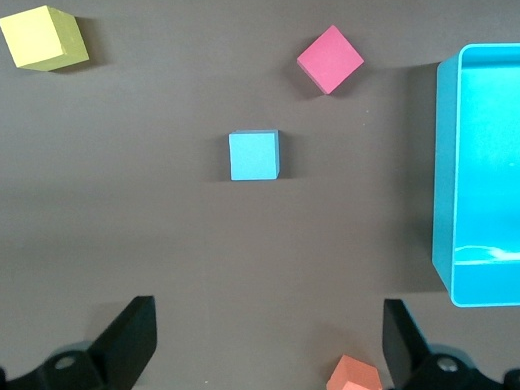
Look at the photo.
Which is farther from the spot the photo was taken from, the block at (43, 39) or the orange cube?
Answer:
orange cube
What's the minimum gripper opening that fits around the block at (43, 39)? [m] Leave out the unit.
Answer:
0.084
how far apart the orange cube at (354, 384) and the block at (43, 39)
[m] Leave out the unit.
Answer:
0.607
